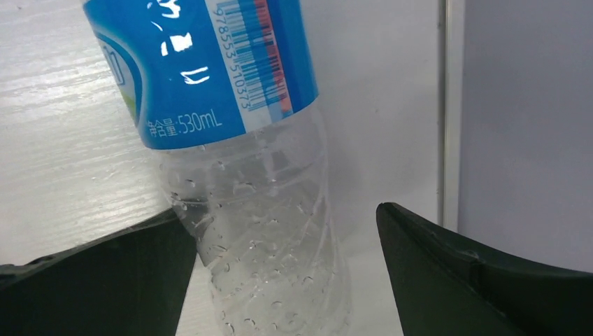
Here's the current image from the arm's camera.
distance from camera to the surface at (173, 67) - 7.6 cm.
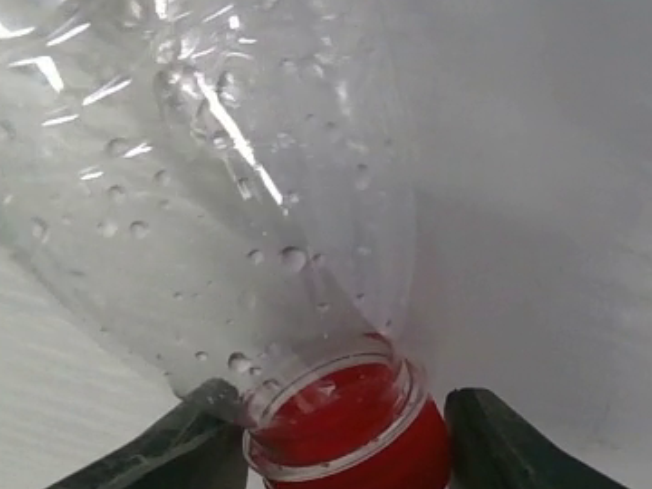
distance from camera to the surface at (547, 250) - 15.1 cm.
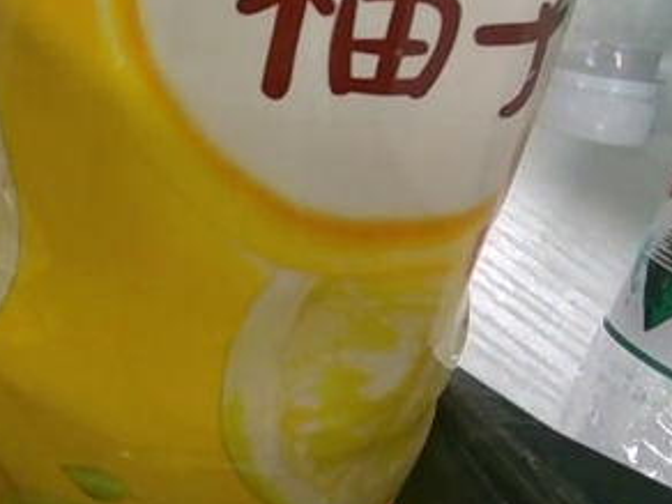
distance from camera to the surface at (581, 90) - 27.5 cm.
